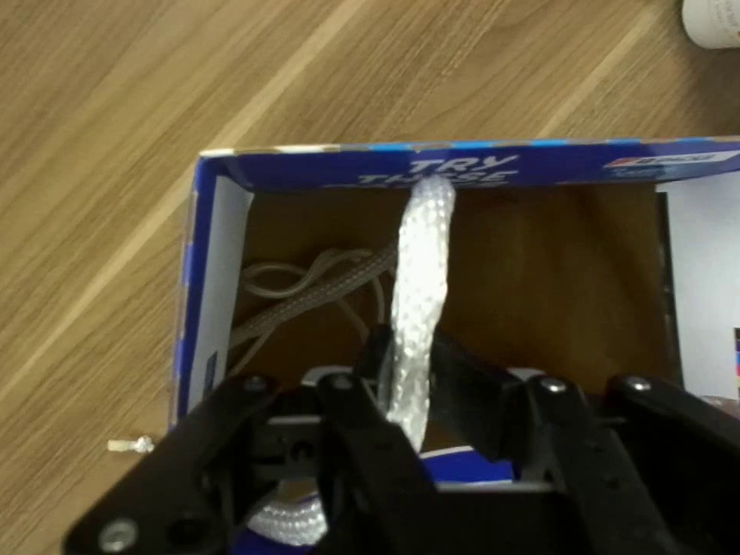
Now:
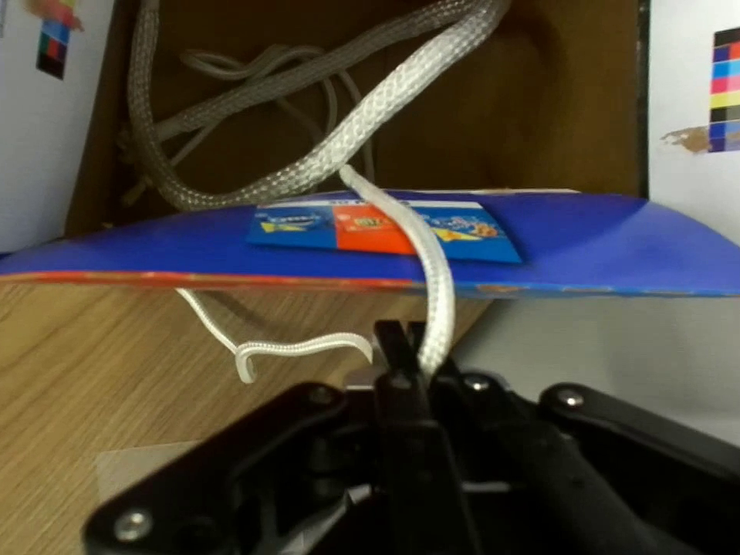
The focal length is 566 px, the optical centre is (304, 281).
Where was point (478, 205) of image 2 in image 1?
hidden
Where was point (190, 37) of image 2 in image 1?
[249, 253]
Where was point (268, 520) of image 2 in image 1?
on the gripper
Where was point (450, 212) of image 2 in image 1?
hidden
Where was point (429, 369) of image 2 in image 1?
on the gripper
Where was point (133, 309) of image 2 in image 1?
hidden
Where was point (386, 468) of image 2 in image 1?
on the gripper
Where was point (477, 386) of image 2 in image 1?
on the gripper
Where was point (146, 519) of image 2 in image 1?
on the gripper
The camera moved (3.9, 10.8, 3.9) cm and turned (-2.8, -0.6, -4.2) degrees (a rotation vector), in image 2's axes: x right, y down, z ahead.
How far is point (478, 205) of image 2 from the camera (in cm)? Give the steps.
Match in image 1: hidden, so can't triangulate
Depth by eye ~ 20.5 cm
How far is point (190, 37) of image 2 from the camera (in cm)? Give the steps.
Match in image 1: (249, 253)
Lens distortion: small
Without the rotation = (249, 253) rotated by (2.8, 0.6, 4.2) degrees = (258, 221)
Shift in y = 221 - 37 = 184 px
Pixels from centre = 221 - 281 = -60 px
Depth = (focal length * move down - pixels from centre * move ahead) / shift = (566 * 10.8 - (-60) * 3.9) / 184 = (6112.8 - (-234)) / 184 = 6346.8 / 184 = 34.5 cm
